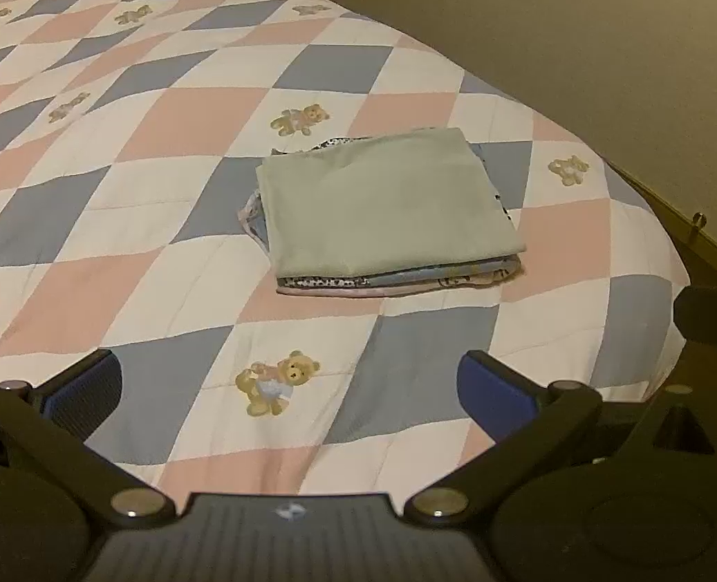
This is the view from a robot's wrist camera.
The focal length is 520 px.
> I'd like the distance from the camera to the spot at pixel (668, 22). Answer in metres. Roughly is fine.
Somewhere near 1.29 metres.
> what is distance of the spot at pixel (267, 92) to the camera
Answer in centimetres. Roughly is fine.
71 centimetres, roughly.
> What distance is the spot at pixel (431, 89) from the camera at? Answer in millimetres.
Somewhere near 737 millimetres.
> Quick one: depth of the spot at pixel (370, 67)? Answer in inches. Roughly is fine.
I'd estimate 30 inches.
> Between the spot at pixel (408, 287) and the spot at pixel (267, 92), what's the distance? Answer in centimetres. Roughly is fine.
approx 38 centimetres
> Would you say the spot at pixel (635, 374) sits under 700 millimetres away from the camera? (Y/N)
Y
